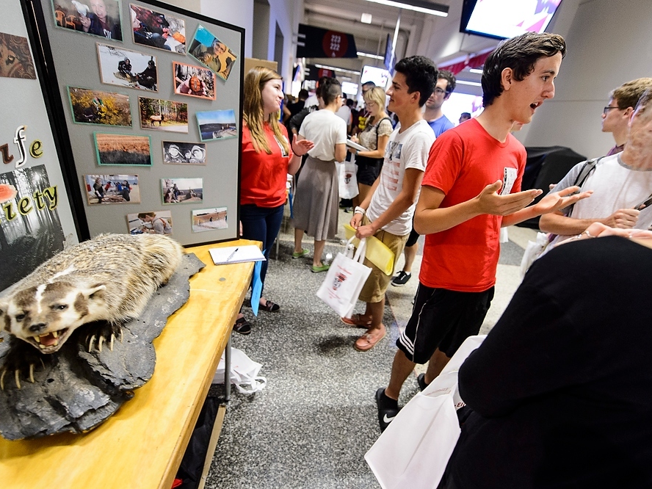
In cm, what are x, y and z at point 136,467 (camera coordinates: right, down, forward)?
(-35, 41, 58)

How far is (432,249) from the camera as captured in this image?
1.30 m

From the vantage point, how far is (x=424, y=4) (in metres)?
5.94

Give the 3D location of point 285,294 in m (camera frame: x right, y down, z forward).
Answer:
(-0.34, 0.43, 2.62)

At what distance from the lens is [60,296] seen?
0.62 m

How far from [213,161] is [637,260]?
49.9 inches

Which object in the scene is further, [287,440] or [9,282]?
[287,440]

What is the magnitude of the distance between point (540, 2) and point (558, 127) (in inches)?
66.8

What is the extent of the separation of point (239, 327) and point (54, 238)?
1.30m

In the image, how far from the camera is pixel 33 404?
0.59 metres

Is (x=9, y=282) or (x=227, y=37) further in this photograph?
(x=227, y=37)

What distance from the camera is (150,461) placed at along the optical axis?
1.93ft

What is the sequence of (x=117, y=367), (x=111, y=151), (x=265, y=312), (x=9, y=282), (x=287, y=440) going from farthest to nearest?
(x=265, y=312)
(x=287, y=440)
(x=111, y=151)
(x=9, y=282)
(x=117, y=367)

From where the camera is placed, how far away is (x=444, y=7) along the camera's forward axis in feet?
20.0

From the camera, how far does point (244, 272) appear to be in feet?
4.01

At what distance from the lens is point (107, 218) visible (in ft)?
3.67

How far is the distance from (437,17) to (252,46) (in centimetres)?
711

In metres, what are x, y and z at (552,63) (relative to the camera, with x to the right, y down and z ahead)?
(0.75, -0.60, 0.99)

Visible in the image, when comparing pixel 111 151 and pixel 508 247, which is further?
pixel 508 247

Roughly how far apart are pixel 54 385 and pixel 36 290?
0.63 feet

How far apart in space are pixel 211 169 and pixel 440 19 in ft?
32.6

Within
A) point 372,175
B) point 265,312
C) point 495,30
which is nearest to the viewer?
point 265,312

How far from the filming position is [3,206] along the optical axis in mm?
775
